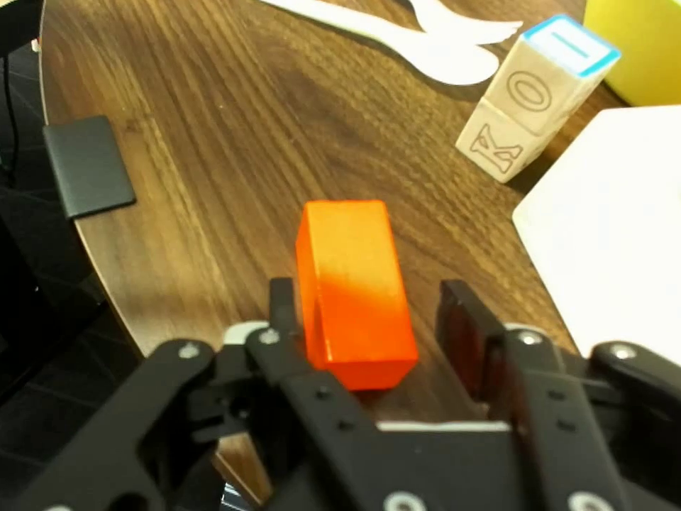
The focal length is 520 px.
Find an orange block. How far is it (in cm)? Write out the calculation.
Location: (351, 263)
Opposite edges: (340, 200), (367, 390)
Size in the image = √((367 - 340)² + (390 - 200)²) = 192 px
Actual size ≈ 6.5 cm
Depth = focal length · actual size / size in the image = 520 · 6.5 / 192 = 17.6 cm
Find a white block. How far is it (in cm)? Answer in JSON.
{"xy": [538, 96], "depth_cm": 20.4}
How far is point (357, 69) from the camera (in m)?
0.268
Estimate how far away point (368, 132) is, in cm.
24.6
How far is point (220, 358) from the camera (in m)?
0.125
